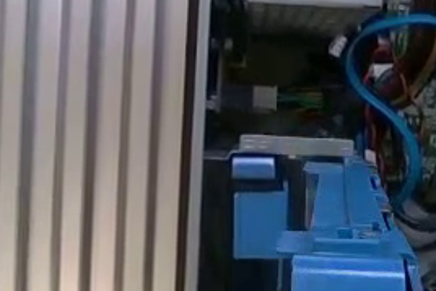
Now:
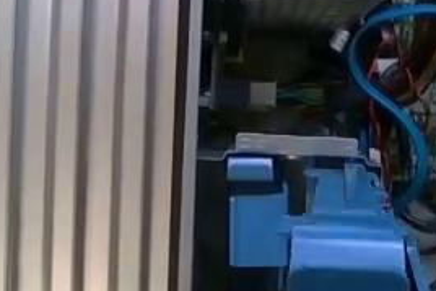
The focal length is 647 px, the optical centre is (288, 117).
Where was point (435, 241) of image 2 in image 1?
[427, 239]
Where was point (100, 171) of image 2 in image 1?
[106, 169]
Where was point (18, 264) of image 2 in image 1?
[27, 257]
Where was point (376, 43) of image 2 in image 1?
[372, 49]
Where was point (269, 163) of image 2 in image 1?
[271, 162]
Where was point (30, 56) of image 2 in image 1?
[40, 58]
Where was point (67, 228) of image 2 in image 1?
[75, 223]
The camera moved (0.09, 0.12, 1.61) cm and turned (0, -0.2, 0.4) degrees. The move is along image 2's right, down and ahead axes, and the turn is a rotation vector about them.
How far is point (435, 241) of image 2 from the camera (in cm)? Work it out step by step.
In image 1: (427, 239)
Lens distortion: small
Without the rotation = (427, 239) rotated by (0, 0.2, -0.4) degrees = (430, 238)
Disparity in x = 430 - 435 = -5 px, too small to triangulate
Estimated depth ≈ 38.2 cm
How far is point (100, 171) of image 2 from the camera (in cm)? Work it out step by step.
In image 1: (106, 169)
Lens distortion: small
Without the rotation = (106, 169) rotated by (0, 0.2, -0.4) degrees = (109, 170)
Disparity in x = 109 - 100 = 9 px, too small to triangulate
Estimated depth ≈ 37.6 cm
